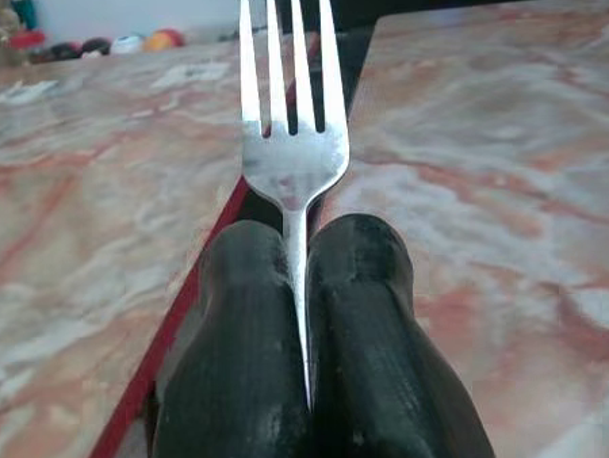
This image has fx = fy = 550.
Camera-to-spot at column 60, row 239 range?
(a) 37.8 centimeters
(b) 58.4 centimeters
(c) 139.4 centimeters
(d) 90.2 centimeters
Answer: (a)
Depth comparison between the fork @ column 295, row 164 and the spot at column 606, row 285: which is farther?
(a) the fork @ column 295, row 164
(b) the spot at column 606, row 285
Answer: (b)
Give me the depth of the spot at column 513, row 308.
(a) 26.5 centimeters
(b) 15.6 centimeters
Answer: (a)
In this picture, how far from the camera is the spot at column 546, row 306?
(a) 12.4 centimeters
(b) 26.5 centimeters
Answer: (b)
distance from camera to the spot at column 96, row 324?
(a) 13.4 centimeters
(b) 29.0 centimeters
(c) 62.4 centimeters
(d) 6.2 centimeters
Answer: (b)
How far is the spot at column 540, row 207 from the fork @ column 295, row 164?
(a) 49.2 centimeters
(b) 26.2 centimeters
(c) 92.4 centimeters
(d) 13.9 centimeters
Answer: (b)
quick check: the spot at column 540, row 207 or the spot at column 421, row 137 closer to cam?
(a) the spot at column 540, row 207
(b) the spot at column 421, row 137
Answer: (a)
